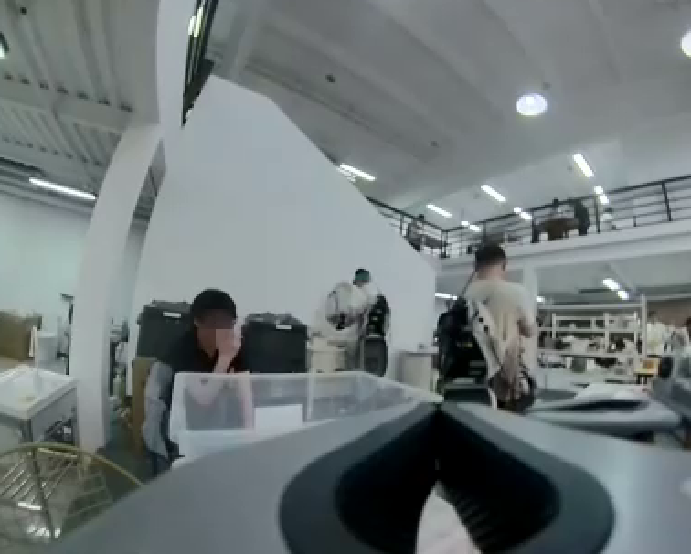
(1) Find the depth of the person at column 211, row 342.
Solution: about 4.3ft
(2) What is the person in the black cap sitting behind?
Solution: They are behind a clear plastic bin.
(3) What's farther from the viewpoint: pixel column 426, row 191 or pixel column 640, row 350?
Solution: pixel column 426, row 191
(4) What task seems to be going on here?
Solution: It isn't clear what the task is, as the gripper is just pointed across a busy workshop and doesn't appear to be handling anything.
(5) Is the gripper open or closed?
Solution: The gripper's tips are together, so it looks closed, though there is a gap lower down between the jaws.
